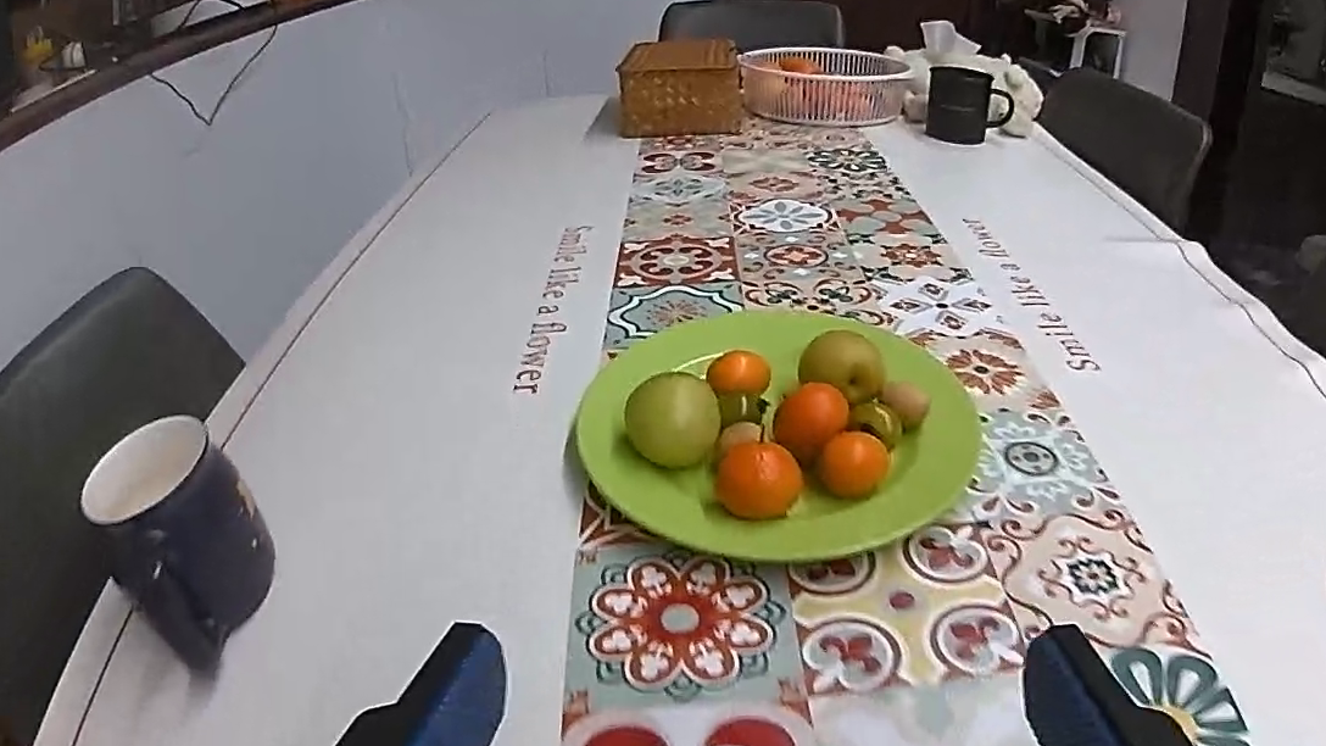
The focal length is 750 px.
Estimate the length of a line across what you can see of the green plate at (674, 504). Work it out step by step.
Physical size: about 21.4 cm
Edges: (575, 436), (978, 436)
Size in the image = 978 - 575 = 403 px
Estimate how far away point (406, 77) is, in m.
1.728
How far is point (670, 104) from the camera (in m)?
0.892
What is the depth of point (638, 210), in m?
0.701
